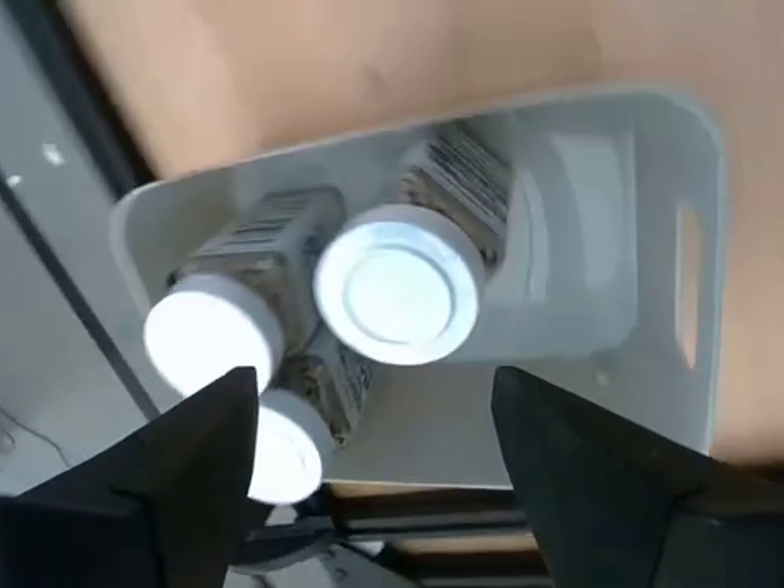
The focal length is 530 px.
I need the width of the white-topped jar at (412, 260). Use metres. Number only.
0.037
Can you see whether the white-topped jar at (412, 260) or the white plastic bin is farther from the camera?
white plastic bin
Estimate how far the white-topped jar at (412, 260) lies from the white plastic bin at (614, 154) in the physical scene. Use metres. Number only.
0.120
